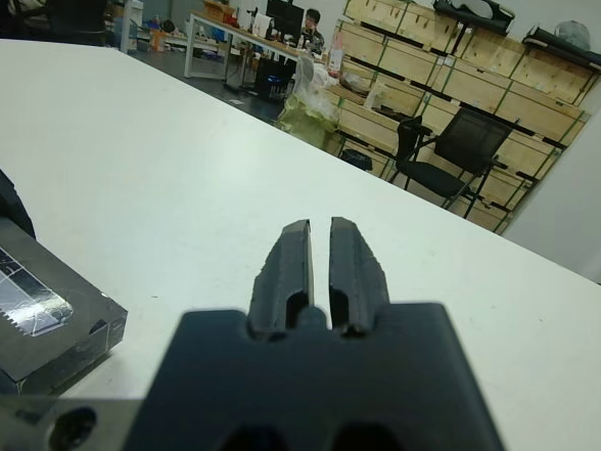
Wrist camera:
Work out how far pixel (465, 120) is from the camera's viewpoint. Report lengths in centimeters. Around 213.5 cm
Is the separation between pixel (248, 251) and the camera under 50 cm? Yes
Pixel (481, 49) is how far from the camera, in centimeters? Around 231.8 cm
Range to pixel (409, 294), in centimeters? Around 30.8 cm
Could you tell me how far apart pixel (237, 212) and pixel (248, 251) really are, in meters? Around 0.068 m
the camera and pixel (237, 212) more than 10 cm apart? Yes
